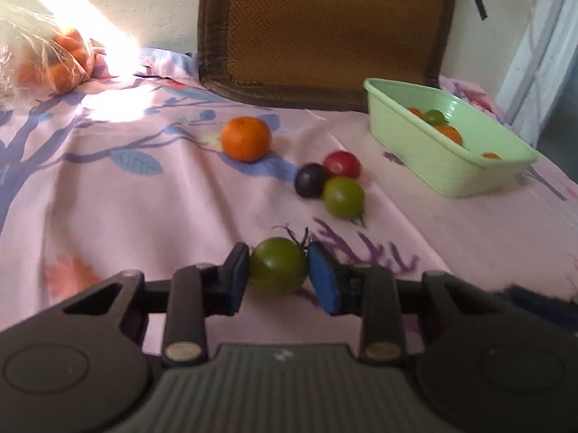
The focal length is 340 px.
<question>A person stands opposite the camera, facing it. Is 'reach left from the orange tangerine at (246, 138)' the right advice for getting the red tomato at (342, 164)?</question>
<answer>yes</answer>
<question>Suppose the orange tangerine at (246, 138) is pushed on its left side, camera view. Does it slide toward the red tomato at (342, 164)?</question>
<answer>yes</answer>
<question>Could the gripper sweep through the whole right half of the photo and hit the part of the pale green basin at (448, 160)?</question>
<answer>yes</answer>
